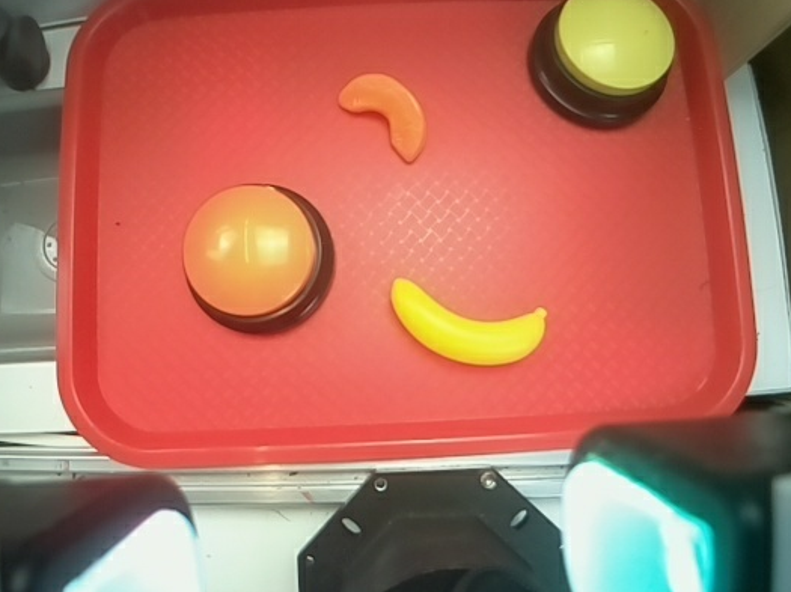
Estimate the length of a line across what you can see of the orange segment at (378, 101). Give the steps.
Physical span ≈ 5.9 cm
Endpoints: (352, 80), (424, 139)
Apparent span = √((424 - 352)² + (139 - 80)²) = 93 px
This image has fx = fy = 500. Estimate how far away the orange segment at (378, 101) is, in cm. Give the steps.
Distance from the camera = focal length · physical span / apparent span = 500 · 5.9 / 93 = 31.7 cm
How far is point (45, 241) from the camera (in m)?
0.303
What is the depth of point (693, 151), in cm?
31.1
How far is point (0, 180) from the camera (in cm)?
30.5
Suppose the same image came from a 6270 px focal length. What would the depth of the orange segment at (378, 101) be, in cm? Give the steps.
Distance from the camera = focal length · physical span / apparent span = 6270 · 5.9 / 93 = 397.8 cm
